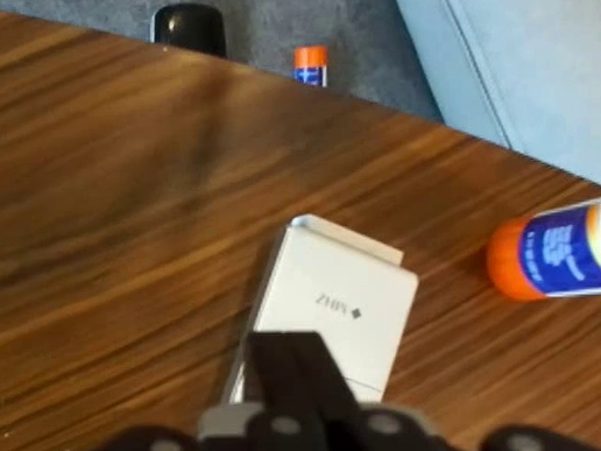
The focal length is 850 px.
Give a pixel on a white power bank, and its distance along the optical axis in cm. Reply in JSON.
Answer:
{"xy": [339, 308], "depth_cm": 25.7}

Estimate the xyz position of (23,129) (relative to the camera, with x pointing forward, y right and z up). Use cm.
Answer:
(24.2, -8.0, 2.8)

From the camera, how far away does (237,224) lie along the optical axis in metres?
0.263

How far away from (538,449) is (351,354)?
0.433ft

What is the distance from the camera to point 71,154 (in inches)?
9.70

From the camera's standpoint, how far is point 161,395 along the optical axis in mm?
246

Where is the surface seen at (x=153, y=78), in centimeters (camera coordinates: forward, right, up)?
(25.9, -4.5, 4.4)

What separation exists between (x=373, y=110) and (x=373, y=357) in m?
0.080

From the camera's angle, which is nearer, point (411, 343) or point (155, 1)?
point (411, 343)

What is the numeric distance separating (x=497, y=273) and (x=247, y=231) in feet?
0.271

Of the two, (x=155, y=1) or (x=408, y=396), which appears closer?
(x=408, y=396)

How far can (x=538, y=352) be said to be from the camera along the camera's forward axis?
0.975 feet

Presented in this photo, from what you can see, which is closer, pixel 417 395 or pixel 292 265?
pixel 292 265

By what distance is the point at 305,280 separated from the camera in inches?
10.00

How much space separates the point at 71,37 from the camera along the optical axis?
0.824 feet

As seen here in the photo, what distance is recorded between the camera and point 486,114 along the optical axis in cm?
76.8

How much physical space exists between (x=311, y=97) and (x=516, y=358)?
10.8 centimetres

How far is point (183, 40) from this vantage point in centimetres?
73.7
